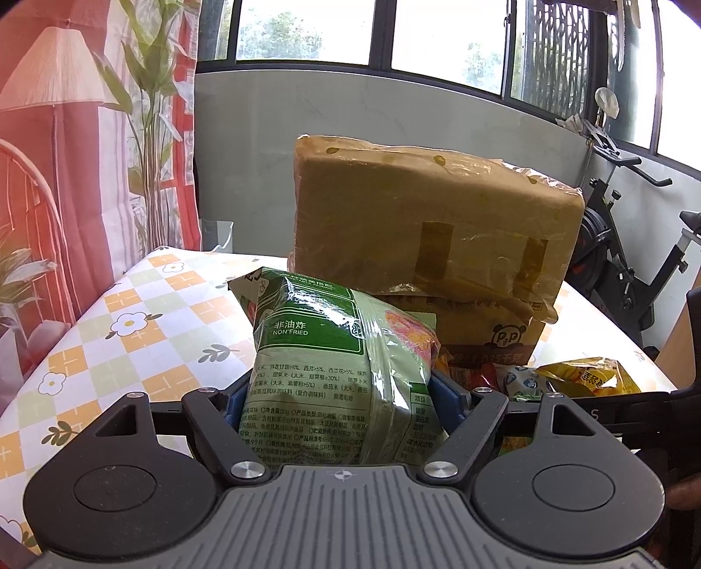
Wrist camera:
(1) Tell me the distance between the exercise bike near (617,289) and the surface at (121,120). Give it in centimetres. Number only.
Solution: 185.3
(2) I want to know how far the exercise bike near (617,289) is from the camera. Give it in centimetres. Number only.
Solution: 114.6
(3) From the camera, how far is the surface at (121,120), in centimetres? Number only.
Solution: 42.2
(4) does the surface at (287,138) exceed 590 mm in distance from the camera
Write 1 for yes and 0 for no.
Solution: 1
